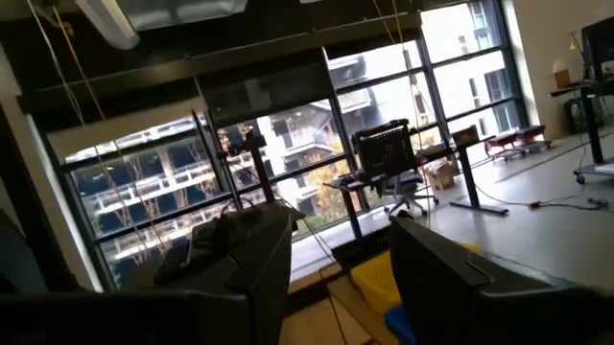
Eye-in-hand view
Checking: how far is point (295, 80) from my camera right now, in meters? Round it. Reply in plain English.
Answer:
Close to 3.8 m.
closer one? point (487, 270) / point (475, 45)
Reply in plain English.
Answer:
I'd say point (487, 270).
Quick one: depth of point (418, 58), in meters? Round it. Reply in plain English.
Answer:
The depth is 4.3 m.
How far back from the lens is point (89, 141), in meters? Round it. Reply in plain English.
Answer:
It's roughly 3.2 m from the lens.
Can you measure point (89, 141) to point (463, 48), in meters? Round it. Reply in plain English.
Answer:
Around 5.0 m.
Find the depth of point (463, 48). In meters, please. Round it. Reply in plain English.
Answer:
Estimated at 4.6 m.
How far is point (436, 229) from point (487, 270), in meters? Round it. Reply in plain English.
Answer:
I get 3.4 m.
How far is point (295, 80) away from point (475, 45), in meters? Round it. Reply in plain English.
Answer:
Approximately 2.9 m.
